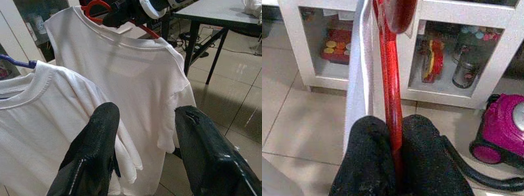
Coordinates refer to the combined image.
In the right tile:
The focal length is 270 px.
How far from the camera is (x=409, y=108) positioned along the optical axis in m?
1.043

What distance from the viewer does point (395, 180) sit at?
0.069 meters

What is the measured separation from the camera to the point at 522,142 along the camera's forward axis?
0.817 m

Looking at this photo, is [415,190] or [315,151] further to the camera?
[315,151]

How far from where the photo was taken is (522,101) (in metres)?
0.893

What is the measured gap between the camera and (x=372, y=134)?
7.7cm

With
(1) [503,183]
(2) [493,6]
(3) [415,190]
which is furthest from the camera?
(1) [503,183]

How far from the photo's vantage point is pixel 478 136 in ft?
3.008

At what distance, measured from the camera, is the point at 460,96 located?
97.2 cm

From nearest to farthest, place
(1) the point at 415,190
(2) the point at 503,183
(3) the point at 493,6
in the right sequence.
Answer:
(1) the point at 415,190 → (3) the point at 493,6 → (2) the point at 503,183

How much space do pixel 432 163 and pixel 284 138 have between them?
0.969m

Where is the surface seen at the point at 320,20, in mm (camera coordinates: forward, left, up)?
(922, 253, 272)

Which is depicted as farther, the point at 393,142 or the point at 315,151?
the point at 315,151

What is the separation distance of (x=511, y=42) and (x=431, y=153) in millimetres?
778

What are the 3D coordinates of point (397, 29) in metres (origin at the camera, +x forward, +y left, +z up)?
(0.070, -0.001, 0.018)

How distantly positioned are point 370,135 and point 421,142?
0.58 inches

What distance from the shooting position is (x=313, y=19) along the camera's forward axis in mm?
873

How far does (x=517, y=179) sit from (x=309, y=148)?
0.712m

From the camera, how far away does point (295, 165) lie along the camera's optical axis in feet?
2.898

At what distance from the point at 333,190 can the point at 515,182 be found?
3.146 feet

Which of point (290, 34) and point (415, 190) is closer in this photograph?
point (415, 190)

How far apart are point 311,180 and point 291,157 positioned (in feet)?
0.373

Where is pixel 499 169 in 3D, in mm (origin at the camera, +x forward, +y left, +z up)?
(937, -364, -247)
